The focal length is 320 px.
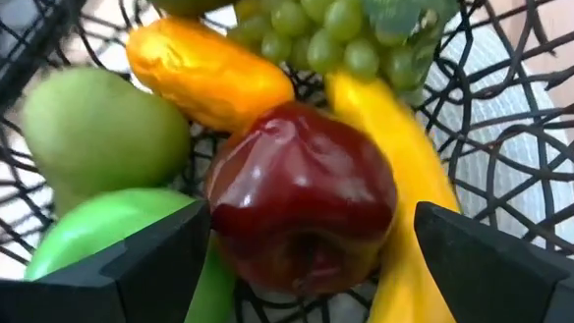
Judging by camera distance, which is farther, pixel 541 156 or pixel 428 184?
pixel 541 156

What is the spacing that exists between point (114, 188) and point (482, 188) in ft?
0.613

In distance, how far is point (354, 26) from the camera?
5.71 inches

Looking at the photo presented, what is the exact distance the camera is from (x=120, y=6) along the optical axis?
11.76 inches

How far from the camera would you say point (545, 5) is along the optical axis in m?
0.215

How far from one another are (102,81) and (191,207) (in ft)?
0.316

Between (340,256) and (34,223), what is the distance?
8.68 inches

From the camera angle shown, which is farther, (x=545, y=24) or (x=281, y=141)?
(x=545, y=24)

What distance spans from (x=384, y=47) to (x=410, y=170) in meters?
0.058

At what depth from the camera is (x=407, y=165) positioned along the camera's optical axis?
0.135 metres

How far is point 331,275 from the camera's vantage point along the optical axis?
115 mm

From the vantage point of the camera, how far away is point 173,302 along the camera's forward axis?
80 millimetres

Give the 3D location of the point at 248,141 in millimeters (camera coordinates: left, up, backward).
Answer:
(14, 7, -113)

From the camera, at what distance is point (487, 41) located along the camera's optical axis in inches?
8.33

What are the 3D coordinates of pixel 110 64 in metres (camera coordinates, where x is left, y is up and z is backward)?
(0.150, 0.083, -0.268)

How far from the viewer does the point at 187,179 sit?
0.195 metres

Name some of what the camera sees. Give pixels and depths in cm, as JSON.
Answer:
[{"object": "red apple", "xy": [298, 200], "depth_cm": 9.8}]

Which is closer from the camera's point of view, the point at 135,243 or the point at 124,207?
the point at 135,243
